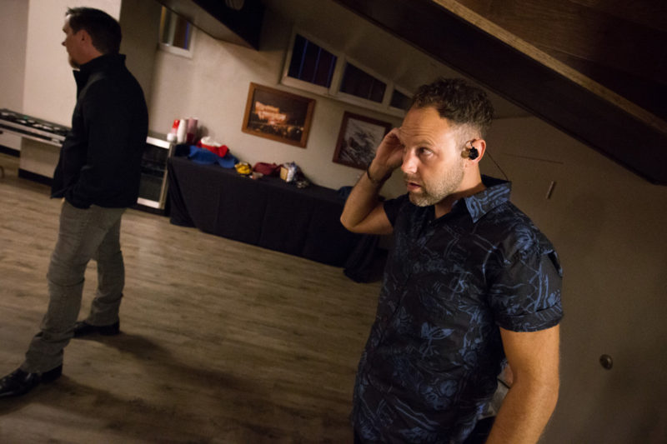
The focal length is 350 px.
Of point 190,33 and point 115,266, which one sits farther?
point 190,33

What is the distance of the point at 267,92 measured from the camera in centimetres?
496

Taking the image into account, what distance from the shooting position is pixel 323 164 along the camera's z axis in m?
5.22

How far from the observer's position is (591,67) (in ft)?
3.14

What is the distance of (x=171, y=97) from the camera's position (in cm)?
498

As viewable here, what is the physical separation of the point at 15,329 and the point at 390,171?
2488 millimetres

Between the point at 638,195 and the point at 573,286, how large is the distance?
50cm

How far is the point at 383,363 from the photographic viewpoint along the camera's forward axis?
1039 millimetres

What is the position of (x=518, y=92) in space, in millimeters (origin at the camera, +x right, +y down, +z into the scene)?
(643, -453, 1221)

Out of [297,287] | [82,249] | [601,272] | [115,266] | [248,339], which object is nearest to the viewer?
[601,272]

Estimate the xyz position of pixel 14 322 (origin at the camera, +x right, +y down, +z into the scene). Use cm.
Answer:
(-200, 63, 220)

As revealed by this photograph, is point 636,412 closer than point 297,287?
Yes

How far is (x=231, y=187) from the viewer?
4359mm

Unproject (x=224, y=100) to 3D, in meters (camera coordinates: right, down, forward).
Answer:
(-1.55, -1.74, 5.01)

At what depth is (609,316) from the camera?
1.41m

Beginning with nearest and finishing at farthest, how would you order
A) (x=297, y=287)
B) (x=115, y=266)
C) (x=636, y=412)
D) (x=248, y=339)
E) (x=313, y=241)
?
(x=636, y=412)
(x=115, y=266)
(x=248, y=339)
(x=297, y=287)
(x=313, y=241)

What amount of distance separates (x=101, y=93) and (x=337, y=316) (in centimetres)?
245

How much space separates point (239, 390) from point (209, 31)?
412 centimetres

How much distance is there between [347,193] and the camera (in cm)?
478

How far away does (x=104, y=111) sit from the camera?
66.2 inches

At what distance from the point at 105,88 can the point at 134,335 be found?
157 cm

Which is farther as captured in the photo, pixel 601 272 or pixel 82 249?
pixel 82 249

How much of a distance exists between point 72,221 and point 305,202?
276 cm
